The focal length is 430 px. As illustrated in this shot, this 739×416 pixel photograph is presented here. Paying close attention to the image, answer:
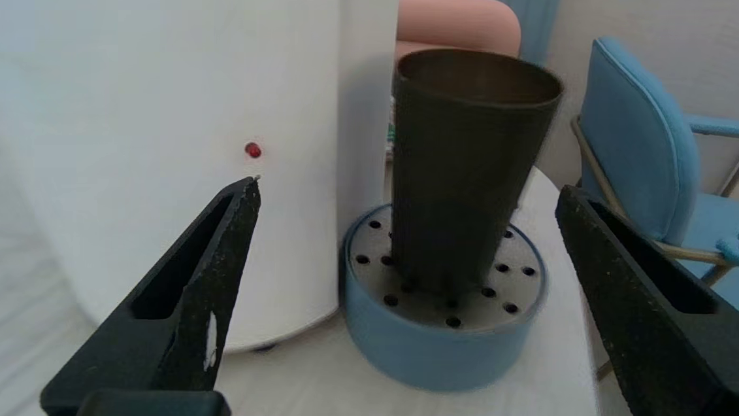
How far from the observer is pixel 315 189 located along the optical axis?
0.212 metres

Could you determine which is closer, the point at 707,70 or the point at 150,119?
the point at 150,119

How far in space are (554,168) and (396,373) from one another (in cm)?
121.6

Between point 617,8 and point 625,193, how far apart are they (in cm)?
55.1

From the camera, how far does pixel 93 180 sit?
0.204 m

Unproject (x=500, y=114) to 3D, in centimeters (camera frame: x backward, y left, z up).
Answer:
(-17.7, -5.5, 3.9)

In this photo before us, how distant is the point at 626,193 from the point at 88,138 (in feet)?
2.692

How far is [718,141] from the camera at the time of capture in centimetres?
114.0

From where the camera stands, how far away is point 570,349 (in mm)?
281

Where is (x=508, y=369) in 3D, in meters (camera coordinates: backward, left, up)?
(-0.263, -0.086, -0.099)

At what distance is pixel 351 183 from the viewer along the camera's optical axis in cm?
24.8

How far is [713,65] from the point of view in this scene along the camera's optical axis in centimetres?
105.1

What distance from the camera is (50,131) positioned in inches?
7.72

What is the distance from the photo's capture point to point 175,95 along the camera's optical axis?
17.1cm

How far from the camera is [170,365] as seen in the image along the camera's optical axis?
0.076m

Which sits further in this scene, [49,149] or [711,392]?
[49,149]

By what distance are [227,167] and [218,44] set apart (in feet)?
0.171

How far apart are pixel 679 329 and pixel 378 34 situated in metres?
0.179

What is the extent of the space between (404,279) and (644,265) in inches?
6.50

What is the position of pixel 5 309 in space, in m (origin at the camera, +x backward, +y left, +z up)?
(-0.288, 0.247, -0.069)

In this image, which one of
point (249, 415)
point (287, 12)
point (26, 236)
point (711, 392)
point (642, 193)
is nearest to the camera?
point (711, 392)

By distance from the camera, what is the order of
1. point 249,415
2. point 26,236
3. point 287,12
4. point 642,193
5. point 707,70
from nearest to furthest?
point 287,12
point 249,415
point 26,236
point 642,193
point 707,70

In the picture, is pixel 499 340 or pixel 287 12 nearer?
pixel 287 12
